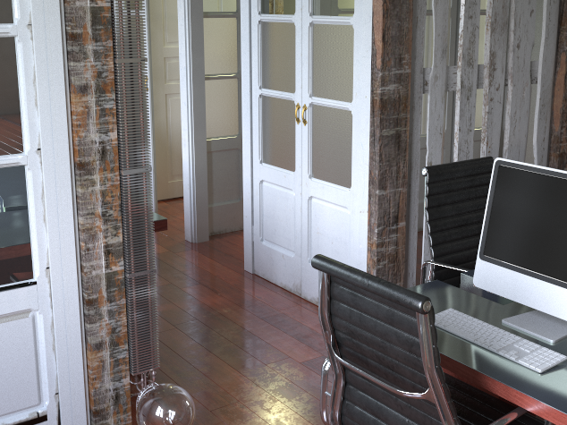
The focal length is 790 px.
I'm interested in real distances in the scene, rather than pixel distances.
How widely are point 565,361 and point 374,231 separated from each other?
4.89 feet

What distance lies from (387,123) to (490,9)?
84cm

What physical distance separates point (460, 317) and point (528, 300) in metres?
0.21

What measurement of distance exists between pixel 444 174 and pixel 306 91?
1249mm

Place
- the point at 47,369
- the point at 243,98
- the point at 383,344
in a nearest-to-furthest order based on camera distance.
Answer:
the point at 383,344 → the point at 47,369 → the point at 243,98

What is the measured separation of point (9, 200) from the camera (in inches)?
107

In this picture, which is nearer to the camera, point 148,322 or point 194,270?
point 148,322

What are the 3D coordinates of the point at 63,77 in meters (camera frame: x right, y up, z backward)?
(-0.75, 0.46, -2.71)

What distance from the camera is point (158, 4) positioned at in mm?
6477

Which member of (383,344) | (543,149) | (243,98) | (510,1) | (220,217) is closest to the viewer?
(383,344)

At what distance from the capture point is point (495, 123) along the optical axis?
12.9ft

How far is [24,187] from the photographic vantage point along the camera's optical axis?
2744 millimetres

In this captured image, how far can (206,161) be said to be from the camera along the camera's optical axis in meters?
5.61

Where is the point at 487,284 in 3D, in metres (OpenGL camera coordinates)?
(0.64, -0.22, -2.48)

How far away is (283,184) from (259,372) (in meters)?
1.28

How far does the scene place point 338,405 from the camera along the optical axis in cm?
235

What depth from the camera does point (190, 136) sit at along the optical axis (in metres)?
5.50

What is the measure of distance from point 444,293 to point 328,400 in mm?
1035

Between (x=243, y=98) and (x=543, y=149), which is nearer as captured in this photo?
(x=543, y=149)

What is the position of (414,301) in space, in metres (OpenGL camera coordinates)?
(0.31, -0.21, -1.84)

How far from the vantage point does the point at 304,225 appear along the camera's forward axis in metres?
4.51

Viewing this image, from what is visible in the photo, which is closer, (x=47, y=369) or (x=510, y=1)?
(x=47, y=369)

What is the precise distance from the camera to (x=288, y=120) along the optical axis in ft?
14.8
